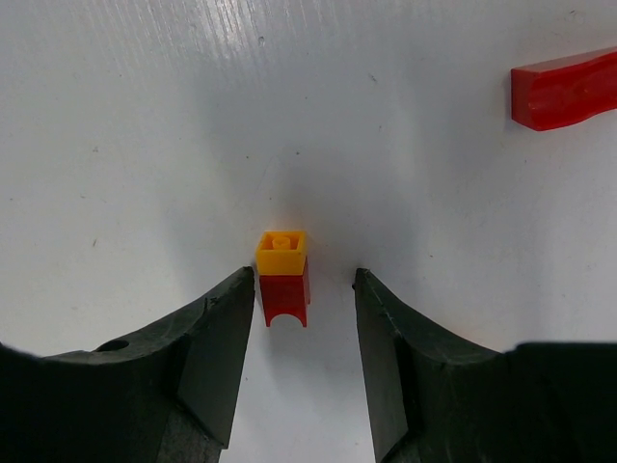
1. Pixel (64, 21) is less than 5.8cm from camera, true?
no
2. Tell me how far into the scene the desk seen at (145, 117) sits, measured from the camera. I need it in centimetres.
12.9cm
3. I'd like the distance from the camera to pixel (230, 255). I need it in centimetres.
15.0cm
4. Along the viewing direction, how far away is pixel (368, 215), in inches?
5.4in
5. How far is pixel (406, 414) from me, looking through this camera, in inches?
2.5in
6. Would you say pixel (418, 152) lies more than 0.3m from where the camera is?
no
